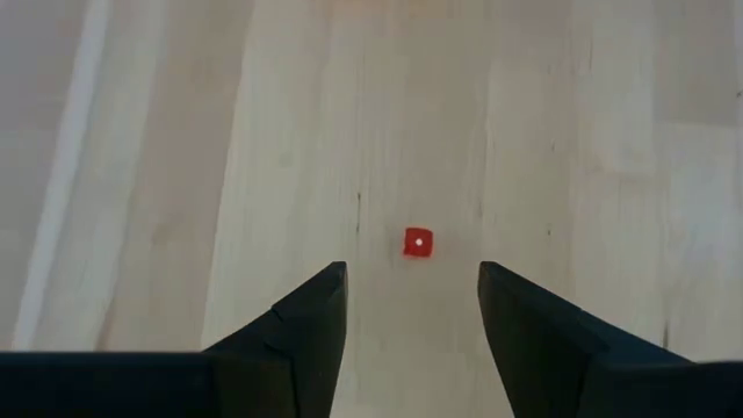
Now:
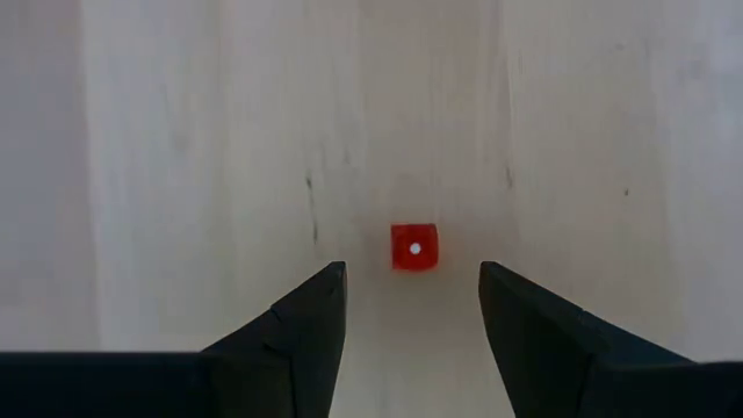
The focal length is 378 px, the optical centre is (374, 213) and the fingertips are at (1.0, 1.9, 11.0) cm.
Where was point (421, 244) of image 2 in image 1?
[422, 240]
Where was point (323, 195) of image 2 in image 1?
[366, 204]
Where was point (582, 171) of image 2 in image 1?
[524, 213]
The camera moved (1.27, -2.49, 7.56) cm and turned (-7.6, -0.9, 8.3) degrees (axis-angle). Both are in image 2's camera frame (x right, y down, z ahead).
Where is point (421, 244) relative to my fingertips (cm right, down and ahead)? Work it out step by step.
Same point in image 1: (422, 240)
Lens distortion: small
With the camera's turn undone = (422, 240) rotated by (7.6, 0.9, -8.3) degrees = (428, 182)
Parallax in y = 182 - 244 = -62 px
Pixels from centre = 182 - 213 = -31 px
Depth = (focal length * move down - pixels from centre * move ahead) / parallax = (378 * (-2.49) - (-31) * 7.56) / (-62) = (-941.22 - (-234.36)) / (-62) = -706.86 / (-62) = 11.4 cm
Right of the camera = (x - centre x) * depth / focal length = (421 - 374) * 11.4 / 378 = 1.4 cm
Down from the camera = (y - centre y) * depth / focal length = (244 - 213) * 11.4 / 378 = 0.9 cm
From the fingertips = (right, down, depth) - fingertips = (1.4, 0.9, 11.4) - (1.0, 1.9, 11.0) = (0.4, -1.0, 0.4) cm
Is that point where the fingertips would close? maybe
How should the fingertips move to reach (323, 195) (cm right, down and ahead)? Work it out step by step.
Same point in image 1: (366, 204)
Lens distortion: small
With the camera's turn undone = (366, 204) rotated by (7.6, 0.9, -8.3) degrees = (367, 154)
Parallax in x = 367 - 323 = 44 px
Pixels from centre = 367 - 374 = -7 px
Depth = (focal length * move right - pixels from centre * move ahead) / parallax = (378 * 1.27 - (-7) * 7.56) / 44 = (480.06 - (-52.92)) / 44 = 532.98 / 44 = 12.1 cm
Right of the camera = (x - centre x) * depth / focal length = (323 - 374) * 12.1 / 378 = -1.6 cm
Down from the camera = (y - centre y) * depth / focal length = (195 - 213) * 12.1 / 378 = -0.6 cm
From the fingertips = (right, down, depth) - fingertips = (-1.6, -0.6, 12.1) - (1.0, 1.9, 11.0) = (-2.6, -2.5, 1.1) cm
Is that point where the fingertips would close? no
